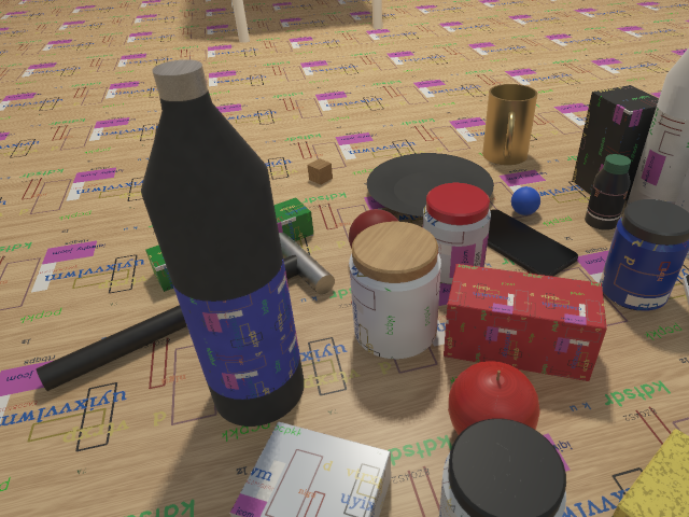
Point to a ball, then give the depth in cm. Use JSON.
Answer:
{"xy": [525, 200], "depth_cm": 70.5}

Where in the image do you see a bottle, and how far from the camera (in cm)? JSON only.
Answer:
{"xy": [608, 193], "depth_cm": 66.1}

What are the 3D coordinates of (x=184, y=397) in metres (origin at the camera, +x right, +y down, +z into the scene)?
(-0.154, 0.135, 0.523)

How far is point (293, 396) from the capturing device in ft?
1.631

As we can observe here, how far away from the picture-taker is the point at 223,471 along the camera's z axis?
458 millimetres

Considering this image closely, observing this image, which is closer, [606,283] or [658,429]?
[658,429]

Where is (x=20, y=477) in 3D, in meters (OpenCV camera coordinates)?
(-0.275, 0.187, 0.469)

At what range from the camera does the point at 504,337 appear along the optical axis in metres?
0.498

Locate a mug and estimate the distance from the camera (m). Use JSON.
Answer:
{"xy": [509, 123], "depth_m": 0.777}

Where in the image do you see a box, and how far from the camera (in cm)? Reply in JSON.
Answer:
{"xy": [614, 131], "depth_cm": 68.7}

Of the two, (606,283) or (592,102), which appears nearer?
(606,283)

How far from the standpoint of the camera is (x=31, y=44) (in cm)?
155.0

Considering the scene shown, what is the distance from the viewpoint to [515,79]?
3.777 feet

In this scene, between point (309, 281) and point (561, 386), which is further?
point (309, 281)

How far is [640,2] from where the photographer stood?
5.328ft

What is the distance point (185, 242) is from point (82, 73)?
1.176 meters

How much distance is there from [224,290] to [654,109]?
0.596 m

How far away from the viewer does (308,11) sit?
1.719 m

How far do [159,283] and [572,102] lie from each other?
0.845 m

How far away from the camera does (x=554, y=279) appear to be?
20.13 inches

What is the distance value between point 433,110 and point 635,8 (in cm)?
101.3
